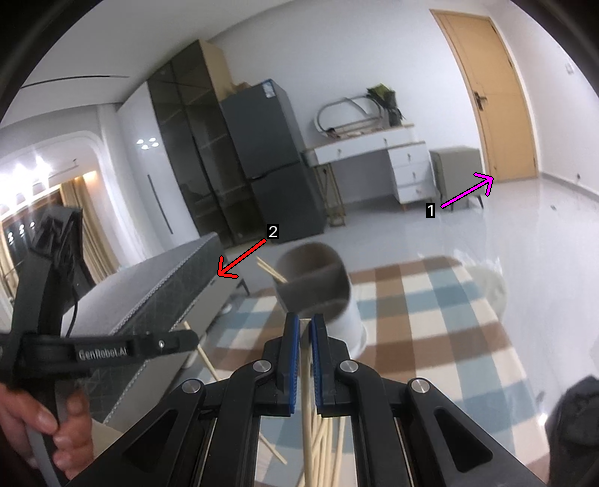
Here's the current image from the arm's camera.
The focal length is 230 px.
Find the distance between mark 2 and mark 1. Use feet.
Looks like 9.1 feet.
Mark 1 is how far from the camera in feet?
Mark 1 sits about 6.0 feet away.
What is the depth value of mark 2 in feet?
3.9 feet.
